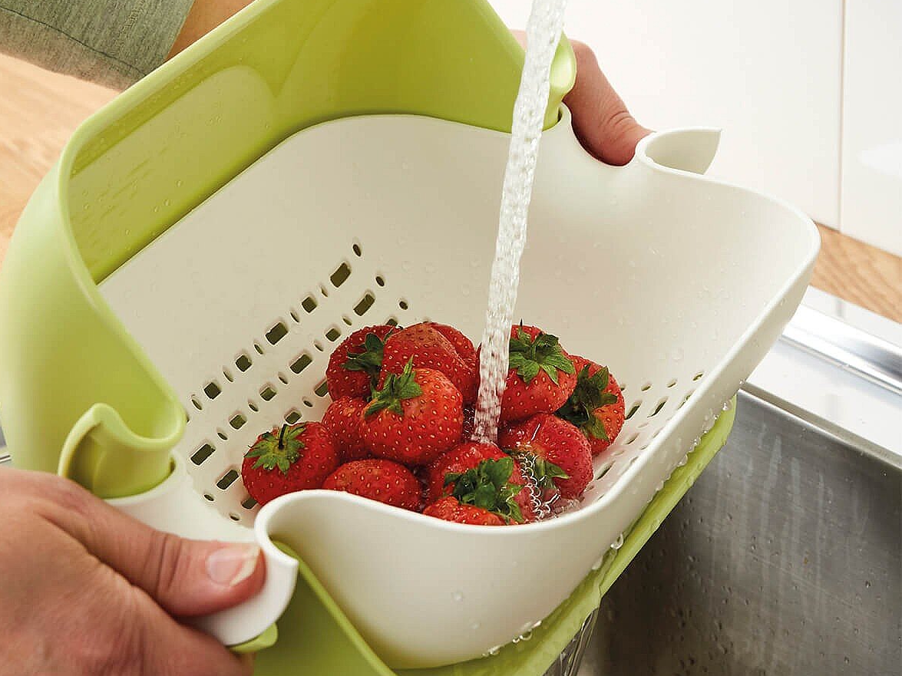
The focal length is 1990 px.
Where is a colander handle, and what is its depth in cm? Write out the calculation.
Position in the image: (185, 522)
Edge pixels: (77, 423), (277, 618)
Apparent size = √((277 - 77)² + (618 - 423)²) = 279 px
True size ≈ 8.0 cm
Depth = focal length · true size / apparent size = 1990 · 8.0 / 279 = 57.1 cm
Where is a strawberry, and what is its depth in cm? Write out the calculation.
Position in the image: (487, 483)
Edge pixels: (437, 460), (533, 505)
Apparent size = √((533 - 437)² + (505 - 460)²) = 106 px
True size ≈ 3.6 cm
Depth = focal length · true size / apparent size = 1990 · 3.6 / 106 = 67.6 cm
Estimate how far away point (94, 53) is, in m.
0.828
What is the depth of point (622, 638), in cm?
83.2
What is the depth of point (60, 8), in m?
0.810
